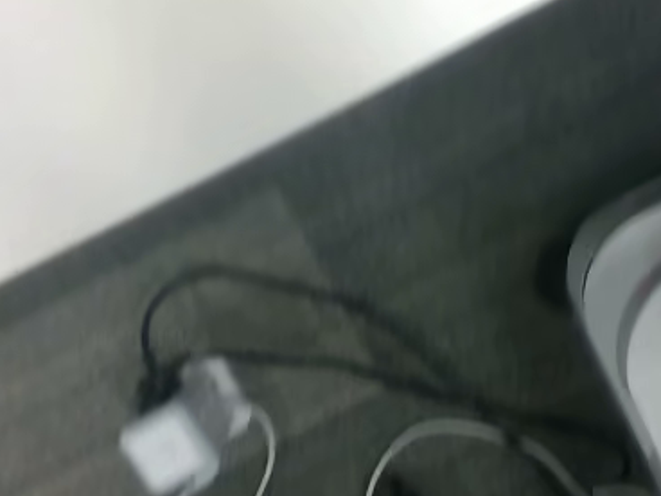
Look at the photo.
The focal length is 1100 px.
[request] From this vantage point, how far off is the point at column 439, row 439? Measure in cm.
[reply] 87
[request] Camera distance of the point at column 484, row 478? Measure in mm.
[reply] 873
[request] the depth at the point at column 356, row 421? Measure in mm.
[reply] 869
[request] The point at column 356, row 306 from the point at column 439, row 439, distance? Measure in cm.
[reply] 13
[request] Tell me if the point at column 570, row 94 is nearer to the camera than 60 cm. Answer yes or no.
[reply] No.
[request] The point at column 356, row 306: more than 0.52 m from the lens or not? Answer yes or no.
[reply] Yes.
